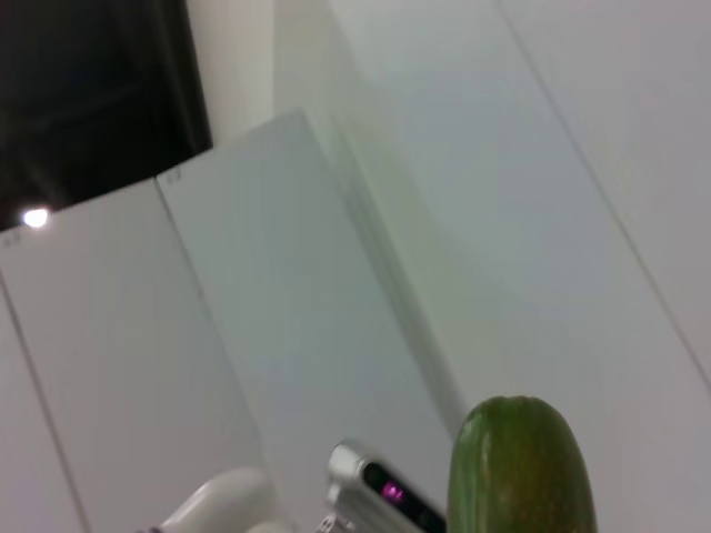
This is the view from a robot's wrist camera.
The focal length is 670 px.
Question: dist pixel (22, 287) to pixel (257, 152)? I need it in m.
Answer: 0.57 m

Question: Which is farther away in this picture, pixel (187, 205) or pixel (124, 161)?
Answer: pixel (124, 161)

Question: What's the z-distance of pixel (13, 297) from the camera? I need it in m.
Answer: 1.45 m

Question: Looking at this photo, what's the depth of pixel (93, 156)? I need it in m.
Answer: 4.26 m

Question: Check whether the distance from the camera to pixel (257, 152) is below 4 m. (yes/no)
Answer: yes

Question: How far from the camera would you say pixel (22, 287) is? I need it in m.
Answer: 1.45 m

